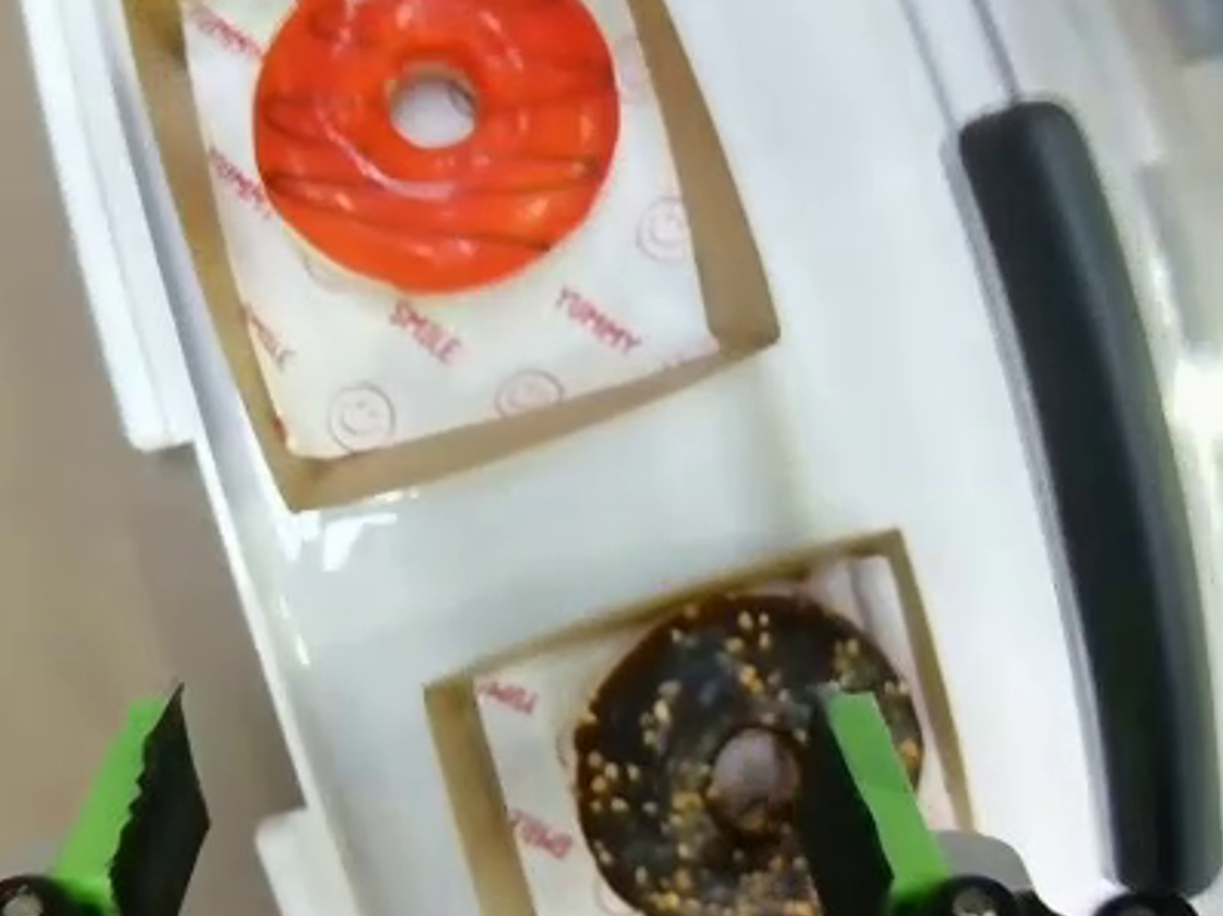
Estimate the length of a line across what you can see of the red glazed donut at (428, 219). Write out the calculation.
True size ~ 8.9 cm
Edges: (256, 115), (619, 115)
Apparent size = 619 - 256 = 363 px
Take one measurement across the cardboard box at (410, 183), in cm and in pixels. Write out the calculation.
True size ~ 13.5 cm
Edges: (194, 256), (695, 89)
Apparent size = sqrt((695 - 194)**2 + (256 - 89)**2) = 528 px
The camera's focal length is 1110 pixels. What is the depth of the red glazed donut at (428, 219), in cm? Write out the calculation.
Depth = focal length * true size / apparent size = 1110 * 8.9 / 363 = 27.2 cm
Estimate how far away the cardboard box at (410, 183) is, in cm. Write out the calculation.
Depth = focal length * true size / apparent size = 1110 * 13.5 / 528 = 28.4 cm
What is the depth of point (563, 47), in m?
0.261
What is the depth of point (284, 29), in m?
0.260
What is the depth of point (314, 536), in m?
0.285
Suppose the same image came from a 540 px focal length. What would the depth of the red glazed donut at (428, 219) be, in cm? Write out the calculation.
Depth = focal length * true size / apparent size = 540 * 8.9 / 363 = 13.2 cm
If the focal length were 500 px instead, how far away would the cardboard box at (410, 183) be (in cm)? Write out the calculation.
Depth = focal length * true size / apparent size = 500 * 13.5 / 528 = 12.8 cm
